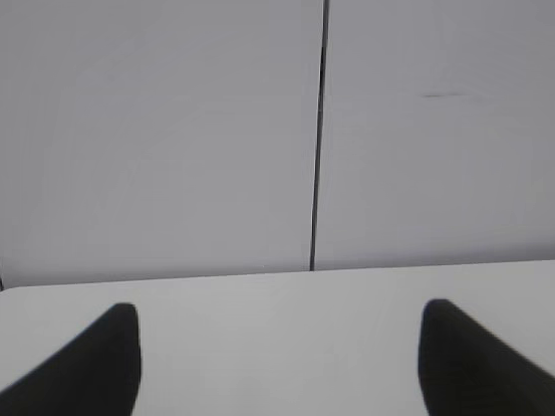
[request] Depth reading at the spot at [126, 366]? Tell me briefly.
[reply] The distance between the lens and the spot at [126, 366] is 10.9 centimeters.
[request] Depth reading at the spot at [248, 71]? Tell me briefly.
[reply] The distance between the lens and the spot at [248, 71] is 52.4 centimeters.
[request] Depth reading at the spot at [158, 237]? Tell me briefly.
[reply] The distance between the lens and the spot at [158, 237] is 62.6 centimeters.
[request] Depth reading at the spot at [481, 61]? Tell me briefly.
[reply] The distance between the lens and the spot at [481, 61] is 53.8 centimeters.
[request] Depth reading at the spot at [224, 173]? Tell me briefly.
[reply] The distance between the lens and the spot at [224, 173] is 58.4 centimeters.
